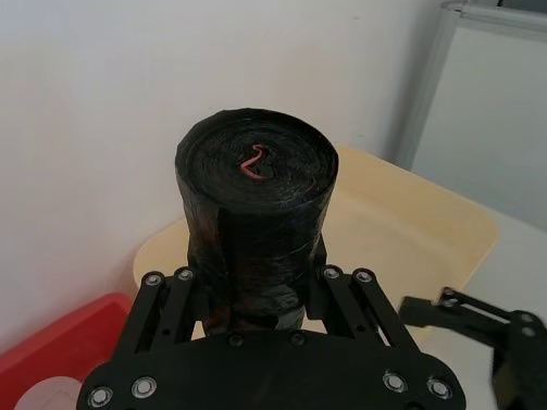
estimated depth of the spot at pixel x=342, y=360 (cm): 11.2
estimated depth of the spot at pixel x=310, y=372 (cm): 10.8
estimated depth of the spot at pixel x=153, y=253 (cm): 44.0
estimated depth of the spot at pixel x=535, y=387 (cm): 21.5
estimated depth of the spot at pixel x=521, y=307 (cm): 57.9
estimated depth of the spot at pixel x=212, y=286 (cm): 15.0
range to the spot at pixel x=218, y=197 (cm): 12.0
